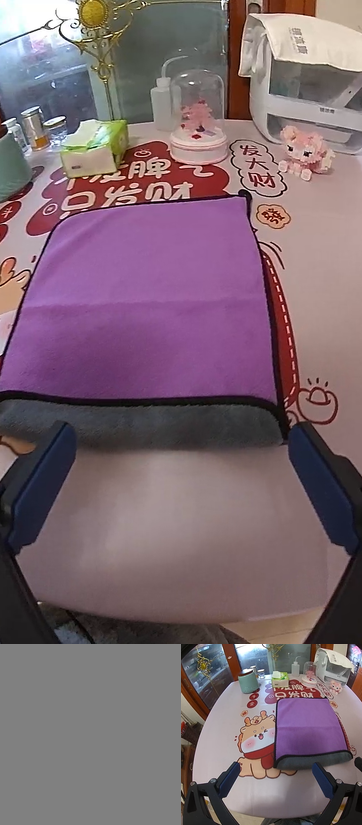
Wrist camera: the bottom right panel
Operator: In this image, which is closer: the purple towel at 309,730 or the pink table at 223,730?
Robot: The purple towel.
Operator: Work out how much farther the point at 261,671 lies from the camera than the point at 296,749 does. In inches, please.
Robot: ~10 inches.
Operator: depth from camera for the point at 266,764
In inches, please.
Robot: ~10 inches.
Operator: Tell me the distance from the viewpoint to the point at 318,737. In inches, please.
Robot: ~11 inches.
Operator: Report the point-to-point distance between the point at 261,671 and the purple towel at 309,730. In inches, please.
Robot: ~22 inches.
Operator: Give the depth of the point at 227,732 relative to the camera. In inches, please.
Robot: ~13 inches.
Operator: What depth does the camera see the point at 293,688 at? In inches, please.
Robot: ~18 inches.
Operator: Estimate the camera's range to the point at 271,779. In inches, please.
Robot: ~9 inches.
